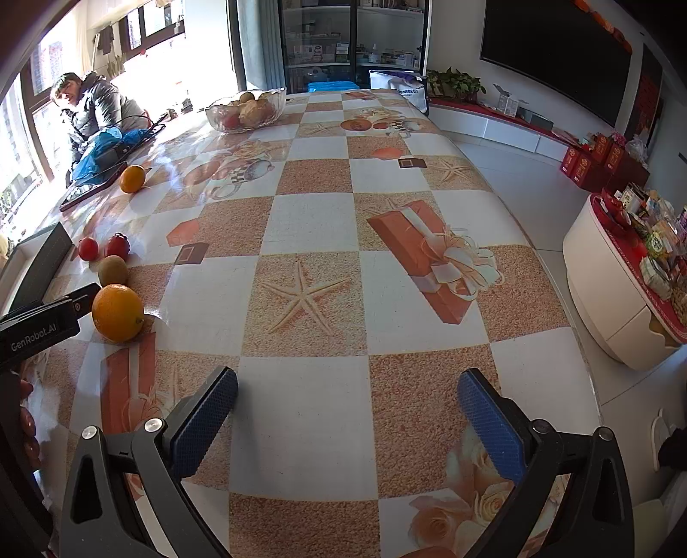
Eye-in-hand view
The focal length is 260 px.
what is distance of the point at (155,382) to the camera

I'd say 10.6 centimeters.

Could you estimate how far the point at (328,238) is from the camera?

It's roughly 16.4 centimeters from the lens.

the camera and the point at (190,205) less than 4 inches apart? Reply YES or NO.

NO

